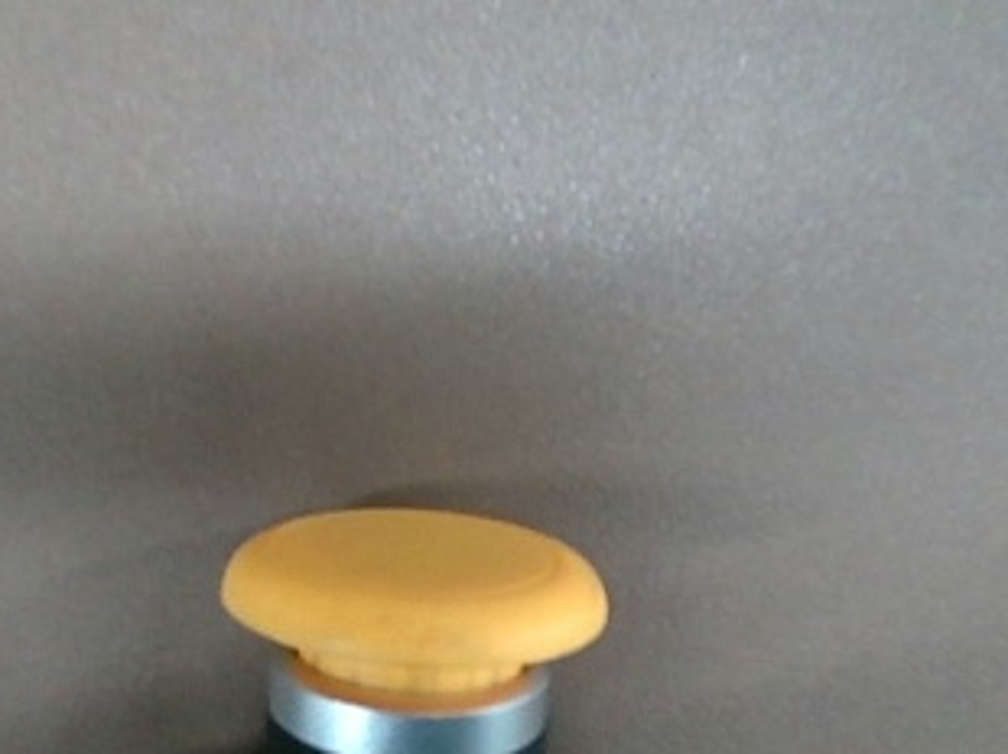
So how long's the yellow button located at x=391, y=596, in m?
The true length of the yellow button located at x=391, y=596, not its pixel size, is 0.041 meters.
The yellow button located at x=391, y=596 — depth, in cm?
The yellow button located at x=391, y=596 is at a depth of 13.0 centimeters.
